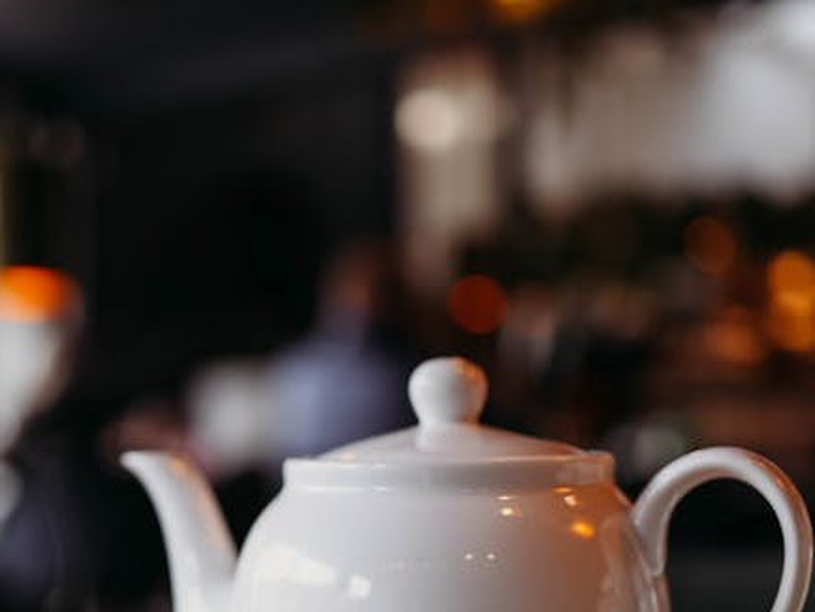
<question>Longest visible extent of the teapot lid in cm? Number only.</question>
<answer>9.2</answer>
<question>What's the camera's distance to the teapot spout in cm? Number only.</question>
<answer>73.3</answer>
